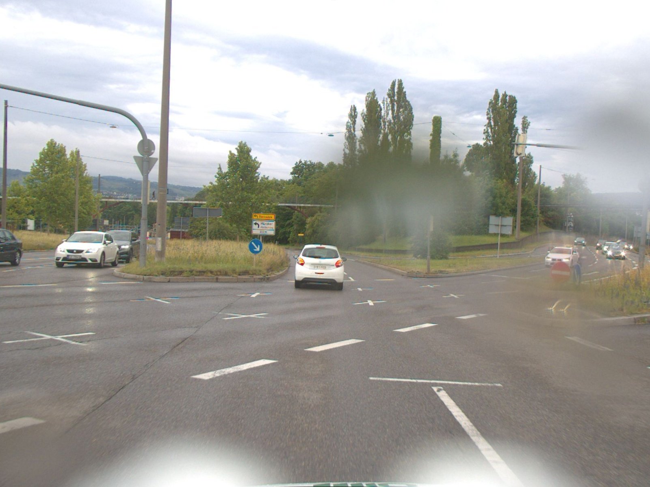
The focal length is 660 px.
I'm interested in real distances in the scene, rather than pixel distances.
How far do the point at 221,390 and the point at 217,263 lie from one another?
855 inches

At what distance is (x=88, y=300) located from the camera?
14.9 meters

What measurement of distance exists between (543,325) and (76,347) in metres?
9.36

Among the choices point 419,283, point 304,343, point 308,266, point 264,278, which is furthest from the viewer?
point 419,283

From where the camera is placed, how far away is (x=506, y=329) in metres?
12.8

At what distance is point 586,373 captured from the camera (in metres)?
8.34

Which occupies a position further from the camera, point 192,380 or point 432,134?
point 432,134

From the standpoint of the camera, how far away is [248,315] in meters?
13.8

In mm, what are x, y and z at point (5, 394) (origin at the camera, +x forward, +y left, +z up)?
(6223, 3009, -1358)

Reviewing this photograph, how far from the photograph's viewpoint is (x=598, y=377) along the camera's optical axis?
814cm

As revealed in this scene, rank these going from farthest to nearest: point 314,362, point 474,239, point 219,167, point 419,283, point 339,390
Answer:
point 474,239
point 219,167
point 419,283
point 314,362
point 339,390

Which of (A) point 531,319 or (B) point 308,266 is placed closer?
(A) point 531,319

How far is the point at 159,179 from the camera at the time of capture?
2583cm

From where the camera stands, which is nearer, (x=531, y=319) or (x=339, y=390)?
(x=339, y=390)

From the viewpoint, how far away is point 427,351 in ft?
32.3

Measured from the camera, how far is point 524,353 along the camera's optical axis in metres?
9.80

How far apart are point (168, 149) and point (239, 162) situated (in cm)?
4099

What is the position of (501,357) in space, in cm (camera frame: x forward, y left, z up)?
(944, -255, -157)

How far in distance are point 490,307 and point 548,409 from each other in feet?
39.4

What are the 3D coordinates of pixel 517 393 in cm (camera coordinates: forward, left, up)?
(705, -207, -154)

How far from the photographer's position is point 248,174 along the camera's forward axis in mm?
65502

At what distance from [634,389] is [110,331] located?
7661 mm

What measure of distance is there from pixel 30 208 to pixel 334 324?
251 ft
